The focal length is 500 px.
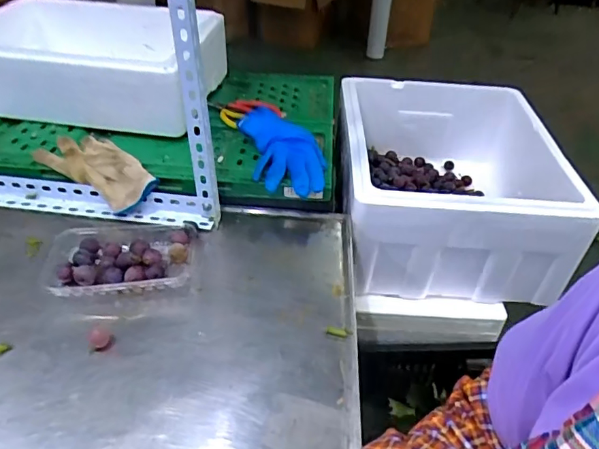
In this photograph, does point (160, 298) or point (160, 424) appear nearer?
point (160, 424)

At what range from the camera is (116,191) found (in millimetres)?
715

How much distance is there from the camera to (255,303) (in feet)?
2.04

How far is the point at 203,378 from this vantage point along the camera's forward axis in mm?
533

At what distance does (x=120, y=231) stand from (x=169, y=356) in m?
0.21

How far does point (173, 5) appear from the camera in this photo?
0.58 meters

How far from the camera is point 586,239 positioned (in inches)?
28.82

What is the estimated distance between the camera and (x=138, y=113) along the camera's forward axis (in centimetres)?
79.9

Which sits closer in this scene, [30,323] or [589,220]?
[30,323]

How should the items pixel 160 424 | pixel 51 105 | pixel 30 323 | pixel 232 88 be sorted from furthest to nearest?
pixel 232 88 > pixel 51 105 > pixel 30 323 > pixel 160 424

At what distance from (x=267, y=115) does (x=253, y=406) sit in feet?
1.54

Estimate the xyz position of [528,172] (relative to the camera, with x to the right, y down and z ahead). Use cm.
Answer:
(46.2, -10.5, 100.6)

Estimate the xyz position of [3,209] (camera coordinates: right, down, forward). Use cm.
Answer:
(-43.4, -2.2, 73.0)

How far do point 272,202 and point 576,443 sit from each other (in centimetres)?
57.8

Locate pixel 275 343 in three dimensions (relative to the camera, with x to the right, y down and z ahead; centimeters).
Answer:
(-2.8, 13.6, 57.1)

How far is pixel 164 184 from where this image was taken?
744 millimetres

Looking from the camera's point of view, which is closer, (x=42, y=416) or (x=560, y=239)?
(x=42, y=416)

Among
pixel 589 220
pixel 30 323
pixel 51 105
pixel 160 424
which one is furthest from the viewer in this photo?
pixel 51 105

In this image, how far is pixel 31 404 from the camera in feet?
1.69

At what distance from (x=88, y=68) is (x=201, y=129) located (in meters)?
0.24

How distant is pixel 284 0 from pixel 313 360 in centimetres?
203.6

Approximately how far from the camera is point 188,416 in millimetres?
501

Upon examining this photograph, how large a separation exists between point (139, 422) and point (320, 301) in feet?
0.80
